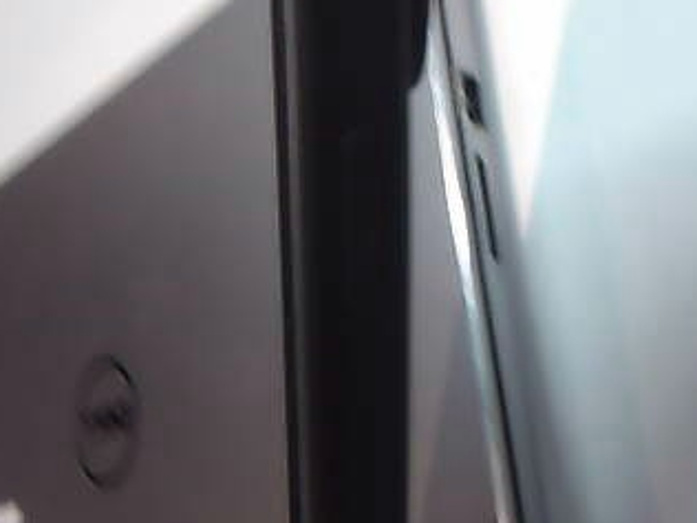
More than 1100 mm between the camera and the spot at column 20, row 73?
A. No B. Yes
A
In terms of depth, which comes first from the camera: the phone at column 347, row 142 or the spot at column 129, row 479?
A. the phone at column 347, row 142 B. the spot at column 129, row 479
A
Can you tell if the spot at column 215, row 241 is more than 130 mm away from the camera?
A. Yes B. No
A
Could you estimate how far the spot at column 166, row 91 is from the camera?
A. 2177 mm B. 618 mm C. 329 mm D. 1160 mm
C
